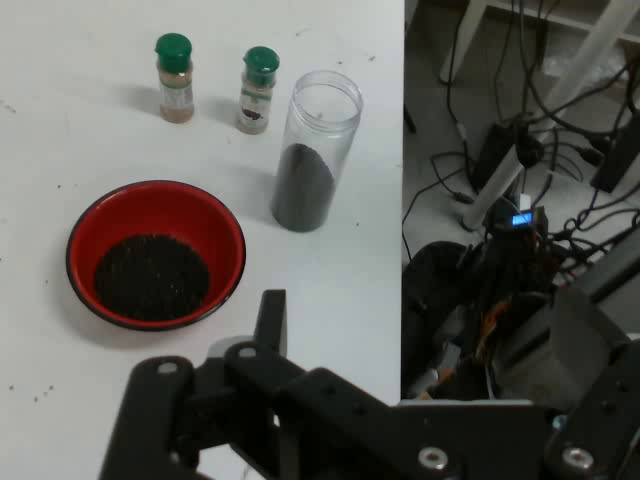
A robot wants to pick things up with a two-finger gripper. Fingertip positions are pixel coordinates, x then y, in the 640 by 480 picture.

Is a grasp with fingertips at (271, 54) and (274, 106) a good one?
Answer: Yes

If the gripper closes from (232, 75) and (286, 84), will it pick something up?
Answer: Yes

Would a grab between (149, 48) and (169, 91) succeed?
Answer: Yes

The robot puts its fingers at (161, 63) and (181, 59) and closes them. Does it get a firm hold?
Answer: No

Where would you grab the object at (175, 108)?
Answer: [[146, 66], [202, 68]]

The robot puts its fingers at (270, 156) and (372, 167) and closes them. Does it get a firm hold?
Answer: No

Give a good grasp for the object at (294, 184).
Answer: [[277, 109], [367, 134]]

